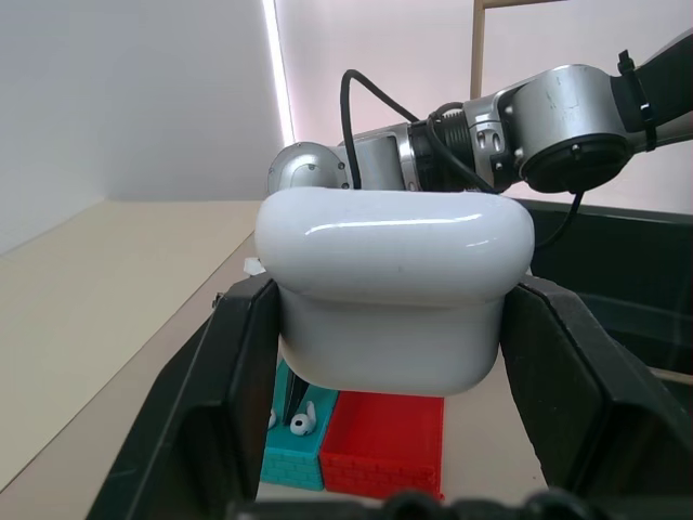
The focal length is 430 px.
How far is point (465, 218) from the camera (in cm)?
7.8
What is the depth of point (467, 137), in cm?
27.9
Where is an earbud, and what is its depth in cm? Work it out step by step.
Pixel: (304, 421)
Endpoints: (293, 433), (314, 412)
Size in pixels = √((314 − 293)² + (433 − 412)²) = 30 px
Actual size ≈ 2.0 cm
Distance = focal length × actual size ÷ size in pixels = 430 × 2.0 ÷ 30 = 28.7 cm
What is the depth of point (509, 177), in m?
0.284
